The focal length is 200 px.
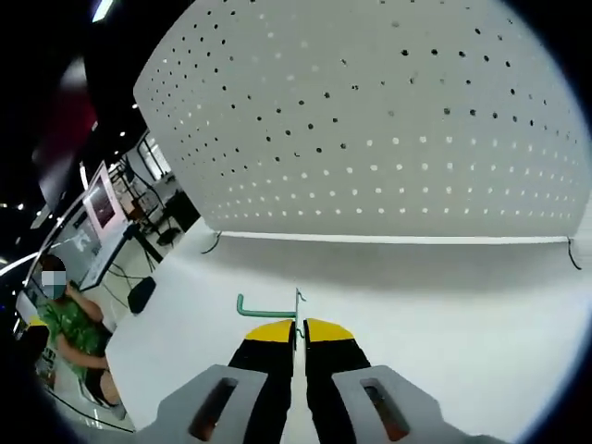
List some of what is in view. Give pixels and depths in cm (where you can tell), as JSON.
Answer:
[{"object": "white bench", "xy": [444, 314], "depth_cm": 13.3}, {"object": "green hook", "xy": [269, 314]}, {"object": "upright pegboard", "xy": [388, 111], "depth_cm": 12.9}]

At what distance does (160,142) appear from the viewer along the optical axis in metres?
0.27

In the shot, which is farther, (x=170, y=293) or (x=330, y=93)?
(x=170, y=293)

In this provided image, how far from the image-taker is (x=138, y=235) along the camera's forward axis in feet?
1.90

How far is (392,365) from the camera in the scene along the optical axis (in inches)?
4.81

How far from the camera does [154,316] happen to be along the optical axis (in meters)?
0.27

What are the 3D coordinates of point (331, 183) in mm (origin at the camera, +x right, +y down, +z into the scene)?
(35, -49, 207)

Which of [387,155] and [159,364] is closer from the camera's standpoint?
[387,155]

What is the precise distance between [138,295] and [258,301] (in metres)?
0.31

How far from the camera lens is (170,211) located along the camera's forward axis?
2.18 m

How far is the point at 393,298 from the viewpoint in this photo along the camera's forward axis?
0.17 meters

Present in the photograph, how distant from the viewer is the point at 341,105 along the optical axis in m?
0.14

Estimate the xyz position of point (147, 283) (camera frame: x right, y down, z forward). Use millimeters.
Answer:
(-343, 123, 330)

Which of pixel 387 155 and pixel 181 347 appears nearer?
pixel 387 155

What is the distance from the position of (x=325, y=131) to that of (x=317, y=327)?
16.2 centimetres

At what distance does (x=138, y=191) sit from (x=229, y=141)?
15.856ft

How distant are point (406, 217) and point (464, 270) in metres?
0.09

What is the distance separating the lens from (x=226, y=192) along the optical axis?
0.29m
